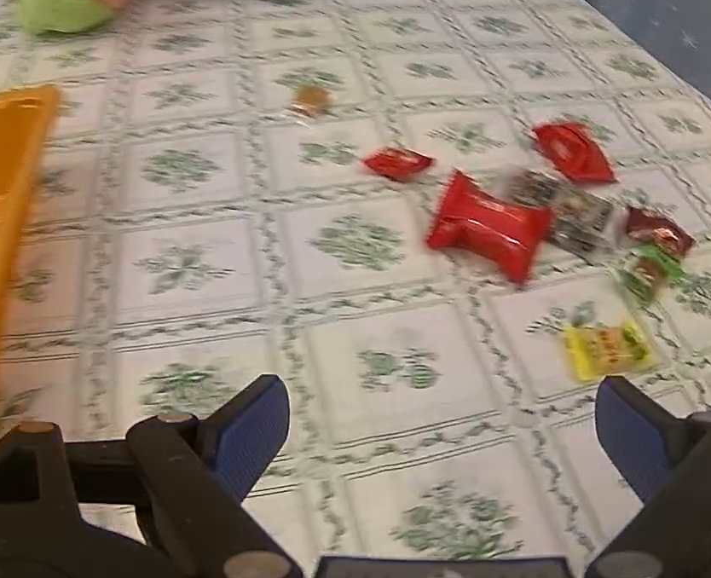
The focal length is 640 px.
Give me the direct distance from the spot at pixel column 244, row 545 to the spot at pixel column 476, row 57.
A: 9.8 inches
B: 4.6 inches
C: 2.2 inches
D: 20.7 inches
-> D
Range to the spot at pixel column 244, row 545?
A: 2.7 inches
B: 6.1 inches
C: 9.2 inches
D: 4.1 inches
-> A
Is it more than 10 inches from the camera to the spot at pixel column 476, row 57?
A: No
B: Yes
-> B
I want to know how far the spot at pixel column 514, row 5 is from the camera.
A: 2.7 inches
B: 5.6 inches
C: 11.7 inches
D: 24.2 inches
-> D
In this picture, how far from the camera is the spot at pixel column 684, row 288?
A: 21.2 inches
B: 9.4 inches
C: 14.1 inches
-> C
Seen from the camera, which is farther off, the spot at pixel column 6, row 459 or the spot at pixel column 228, row 315?
A: the spot at pixel column 6, row 459
B: the spot at pixel column 228, row 315
-> B
Could you estimate how far the spot at pixel column 428, row 319 is from the camera?
A: 13.3 inches
B: 20.0 inches
-> A
